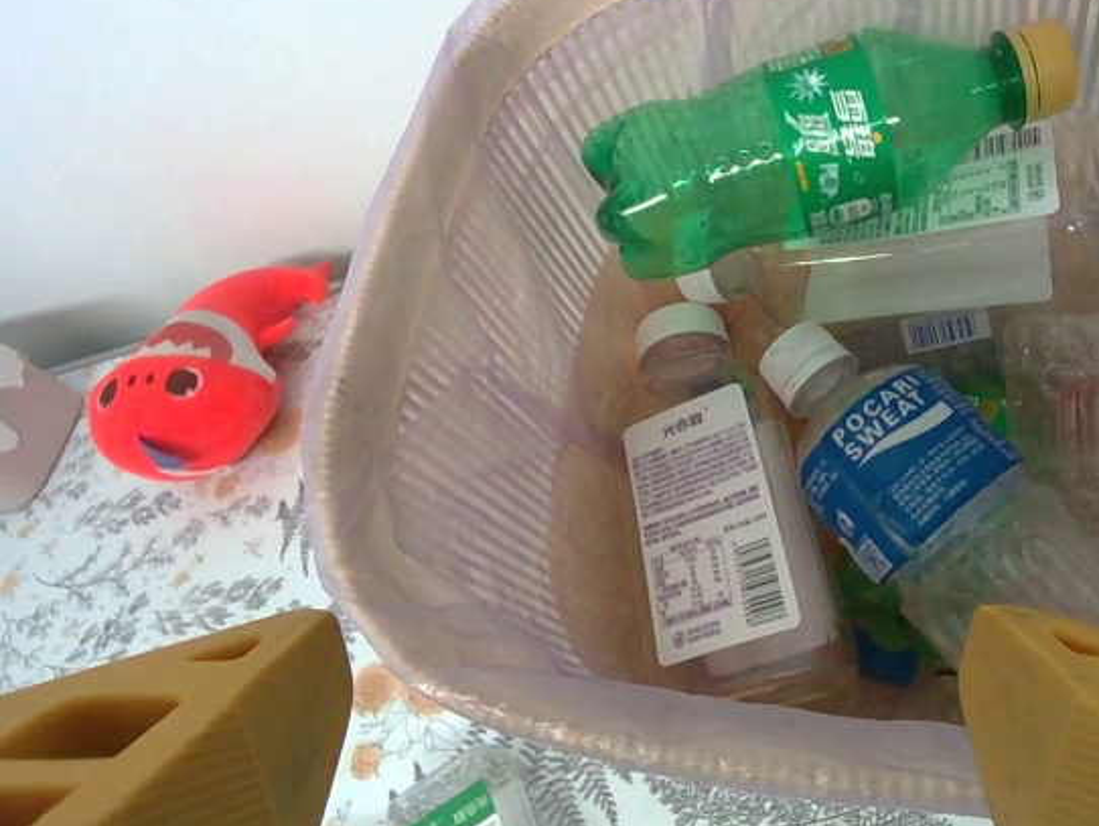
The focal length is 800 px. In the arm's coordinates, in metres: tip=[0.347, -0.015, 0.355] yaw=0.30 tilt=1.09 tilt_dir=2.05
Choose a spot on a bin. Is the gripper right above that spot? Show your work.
Bin: at (386, 482)
Spot straight below the gripper: (753, 726)
Offset right in the image ≈ -0.085 m
Offset up in the image ≈ 0.059 m
Image right, in the arm's axes = (cos(yaw), sin(yaw)) = (cos(0.30), sin(0.30)) = (0.955, 0.296)
Image up, in the arm's axes = (-sin(yaw), cos(yaw)) = (-0.296, 0.955)
Move = offset right · image right + offset up · image up = -0.085 · (0.955, 0.296) + 0.059 · (-0.296, 0.955) = (-0.099, 0.031) m
New position = tip + move = (0.347, -0.015) + (-0.099, 0.031) = (0.248, 0.016) m
Length of the move = √((-0.099)² + 0.031²) = 0.104 m
Lined up (within 0.02 m)? 0.104 ≥ 0.02, so no
